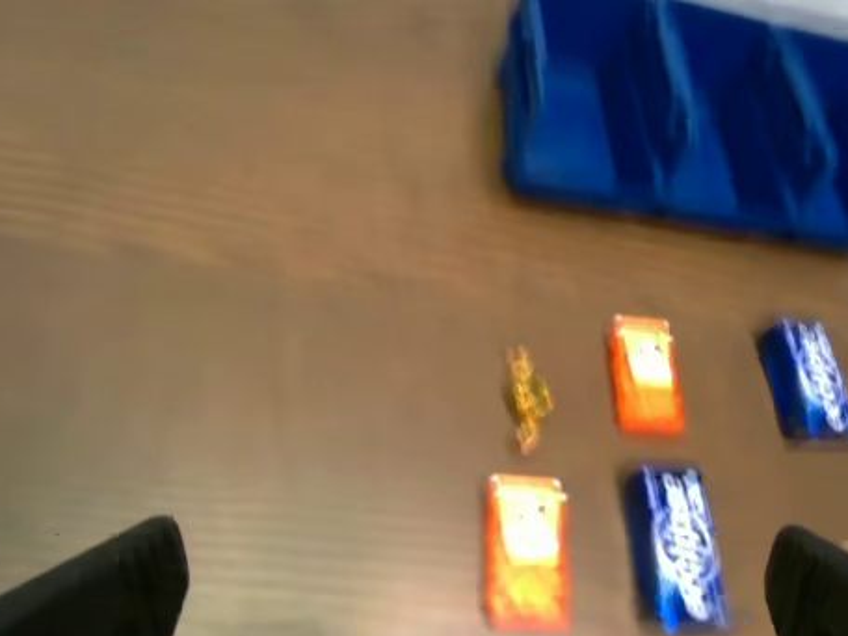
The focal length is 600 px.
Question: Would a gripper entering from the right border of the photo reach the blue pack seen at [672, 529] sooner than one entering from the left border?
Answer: yes

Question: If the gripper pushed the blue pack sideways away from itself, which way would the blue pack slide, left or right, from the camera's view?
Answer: right

